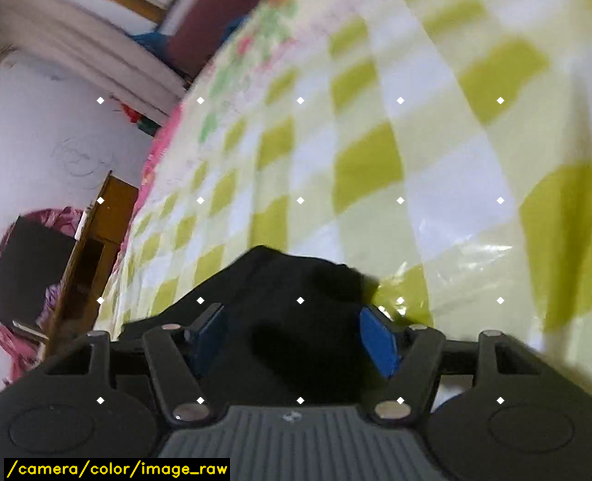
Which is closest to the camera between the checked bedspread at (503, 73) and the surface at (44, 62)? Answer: checked bedspread at (503, 73)
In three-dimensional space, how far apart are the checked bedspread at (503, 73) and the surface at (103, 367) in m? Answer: 0.221
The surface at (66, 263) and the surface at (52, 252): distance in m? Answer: 0.109
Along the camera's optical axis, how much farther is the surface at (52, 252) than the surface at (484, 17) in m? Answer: 1.332
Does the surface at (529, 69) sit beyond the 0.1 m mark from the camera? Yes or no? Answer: Yes.
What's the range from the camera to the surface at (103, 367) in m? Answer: 0.064
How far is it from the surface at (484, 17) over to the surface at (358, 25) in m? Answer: 0.187
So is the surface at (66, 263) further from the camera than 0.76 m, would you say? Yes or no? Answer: Yes.
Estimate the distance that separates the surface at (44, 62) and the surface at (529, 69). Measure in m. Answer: 3.025
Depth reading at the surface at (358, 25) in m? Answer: 0.334
